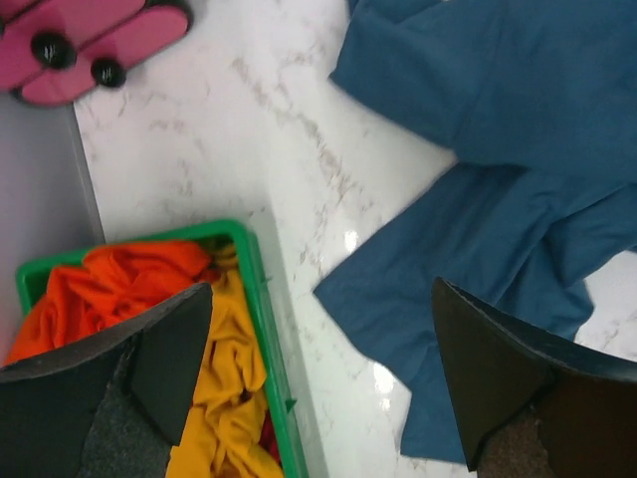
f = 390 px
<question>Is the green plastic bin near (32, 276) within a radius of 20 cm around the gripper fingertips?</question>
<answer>No.</answer>
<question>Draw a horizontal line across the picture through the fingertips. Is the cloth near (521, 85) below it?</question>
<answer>No.</answer>
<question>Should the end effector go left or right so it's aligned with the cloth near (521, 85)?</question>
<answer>Right.</answer>
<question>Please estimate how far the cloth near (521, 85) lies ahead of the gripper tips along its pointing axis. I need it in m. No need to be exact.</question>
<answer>0.20 m.</answer>
